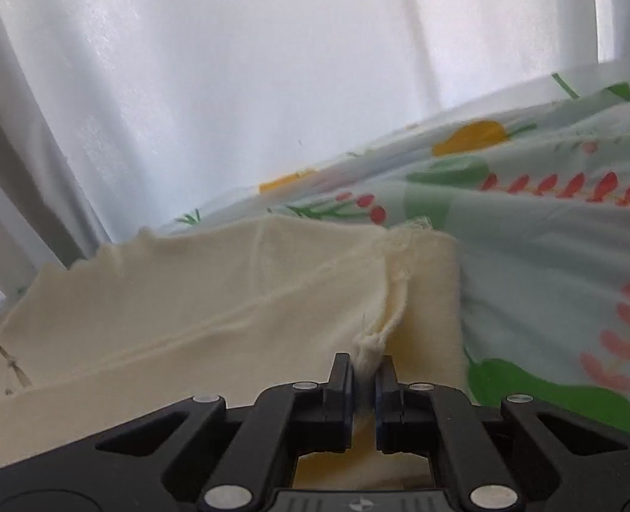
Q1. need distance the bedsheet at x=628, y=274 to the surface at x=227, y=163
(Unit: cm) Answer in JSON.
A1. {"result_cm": 34.2}

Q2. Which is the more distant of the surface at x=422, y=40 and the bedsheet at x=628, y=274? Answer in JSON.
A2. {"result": "surface at x=422, y=40"}

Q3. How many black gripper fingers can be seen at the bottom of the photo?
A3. There are two black gripper fingers.

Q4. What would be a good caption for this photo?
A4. A robotic gripper pinches the edge of a cream-colored cloth lying on a leafy printed fabric, with a pale curtain behind.

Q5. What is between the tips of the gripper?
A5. A fold of cream fabric

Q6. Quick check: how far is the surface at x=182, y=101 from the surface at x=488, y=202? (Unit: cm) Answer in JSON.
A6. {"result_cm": 26.7}

